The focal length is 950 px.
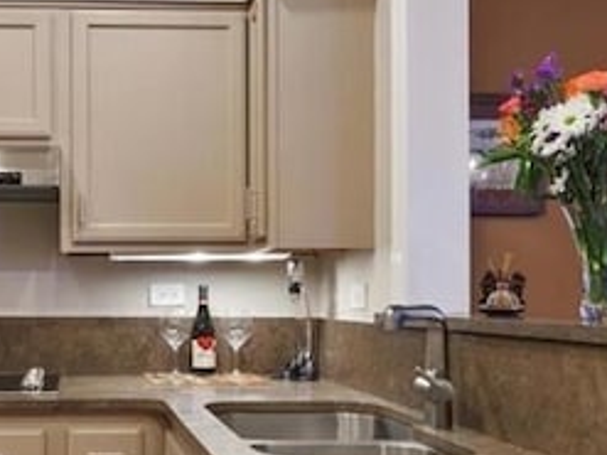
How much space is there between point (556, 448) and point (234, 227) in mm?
1497

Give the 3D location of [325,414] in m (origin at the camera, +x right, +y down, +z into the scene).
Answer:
(0.06, 0.49, 2.49)

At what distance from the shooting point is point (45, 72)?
2.94 metres

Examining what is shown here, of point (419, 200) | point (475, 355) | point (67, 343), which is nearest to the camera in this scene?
point (475, 355)

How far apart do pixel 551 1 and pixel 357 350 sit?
1513 mm

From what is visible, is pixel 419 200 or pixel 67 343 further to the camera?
pixel 67 343

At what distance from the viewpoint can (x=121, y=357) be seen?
3.20 meters

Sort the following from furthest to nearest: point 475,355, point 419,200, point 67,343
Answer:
point 67,343
point 419,200
point 475,355

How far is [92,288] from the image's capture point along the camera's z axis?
3.22 meters

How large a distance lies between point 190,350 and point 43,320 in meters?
0.52

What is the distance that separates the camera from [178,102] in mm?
3021

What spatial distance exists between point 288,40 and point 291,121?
0.78 feet

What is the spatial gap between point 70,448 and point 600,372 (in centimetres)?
152

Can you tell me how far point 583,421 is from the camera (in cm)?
166

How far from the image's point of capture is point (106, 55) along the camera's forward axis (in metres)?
2.99

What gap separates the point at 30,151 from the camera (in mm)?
2897

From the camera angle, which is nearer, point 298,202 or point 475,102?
point 298,202

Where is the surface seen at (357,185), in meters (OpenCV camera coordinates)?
(0.15, -0.12, 2.88)

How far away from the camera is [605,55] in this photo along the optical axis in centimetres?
354

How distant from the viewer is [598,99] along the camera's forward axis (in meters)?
1.90

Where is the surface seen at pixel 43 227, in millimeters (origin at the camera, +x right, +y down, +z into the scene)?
(-893, -1, 3199)

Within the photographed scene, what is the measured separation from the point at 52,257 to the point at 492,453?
1891 mm
